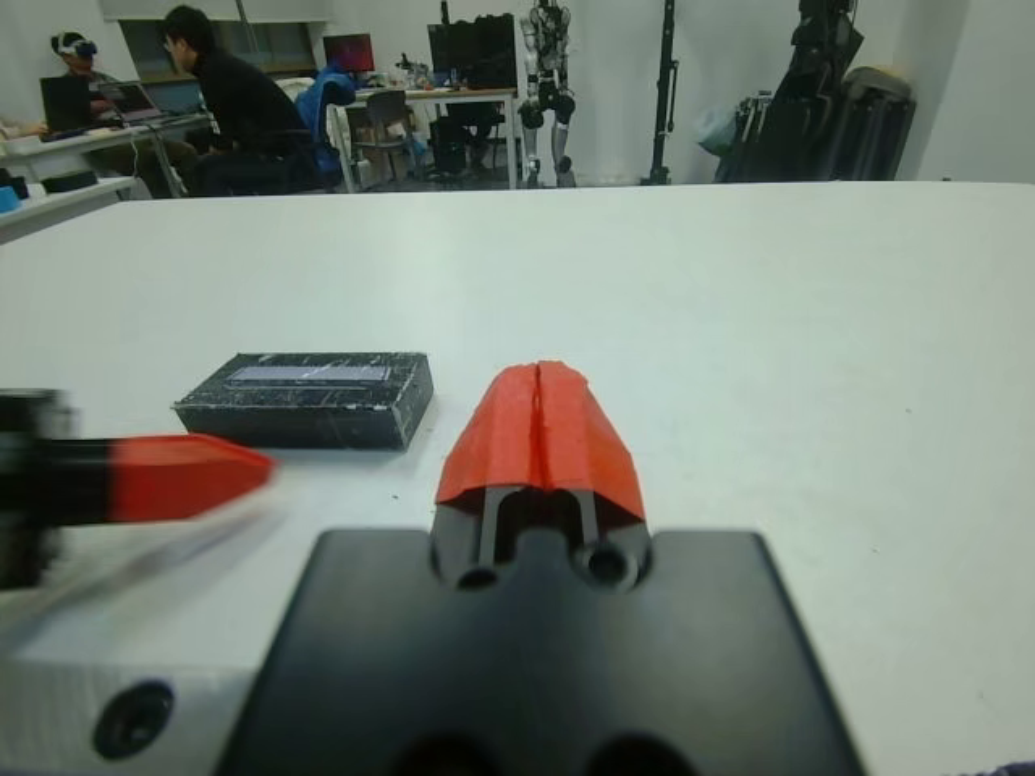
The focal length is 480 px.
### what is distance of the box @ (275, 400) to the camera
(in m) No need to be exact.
0.23

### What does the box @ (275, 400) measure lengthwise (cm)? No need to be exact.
12

